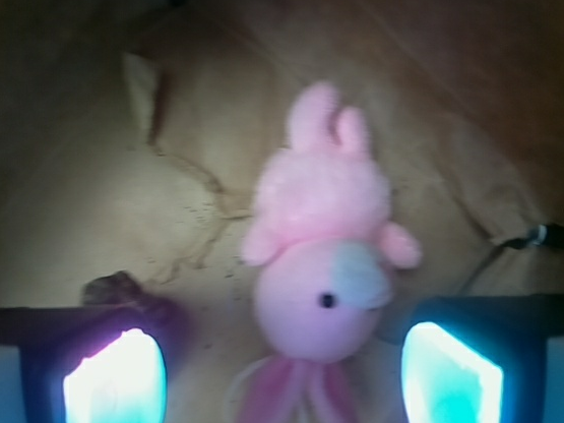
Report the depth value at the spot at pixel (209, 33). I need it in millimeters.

129mm

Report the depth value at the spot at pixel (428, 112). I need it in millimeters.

118mm

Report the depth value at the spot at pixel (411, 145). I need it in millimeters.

124mm

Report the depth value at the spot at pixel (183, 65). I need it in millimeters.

129mm

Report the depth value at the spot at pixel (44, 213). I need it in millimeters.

129mm

